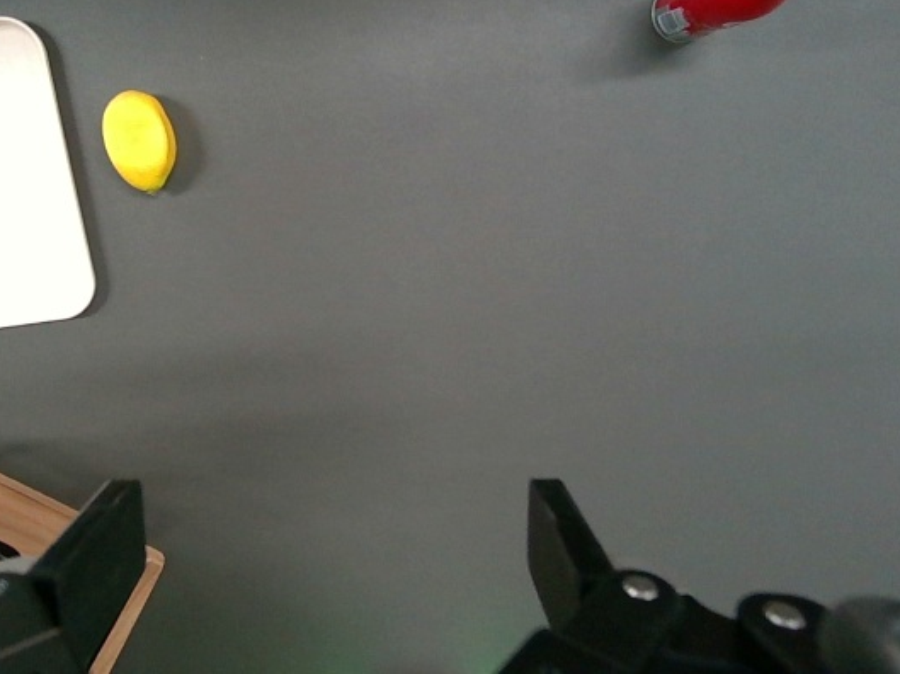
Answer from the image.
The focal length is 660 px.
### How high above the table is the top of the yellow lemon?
1.7 inches

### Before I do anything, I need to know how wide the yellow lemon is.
2.3 inches

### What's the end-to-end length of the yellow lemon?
3.2 inches

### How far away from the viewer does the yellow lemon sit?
21.4 inches

